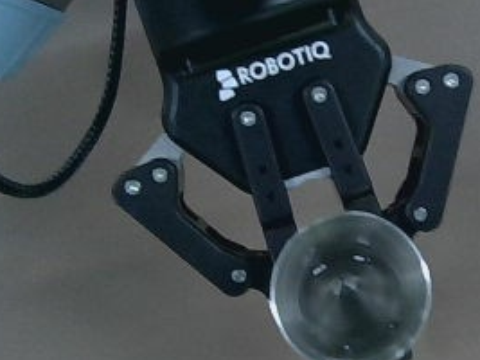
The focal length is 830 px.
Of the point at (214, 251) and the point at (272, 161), the point at (272, 161) is higher.
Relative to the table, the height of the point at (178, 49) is 207 millimeters.
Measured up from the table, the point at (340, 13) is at 202 millimeters.
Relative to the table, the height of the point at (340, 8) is 203 millimeters.
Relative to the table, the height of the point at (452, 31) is 0 millimeters.
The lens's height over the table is 396 millimeters.
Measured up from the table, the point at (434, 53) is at 0 millimeters.
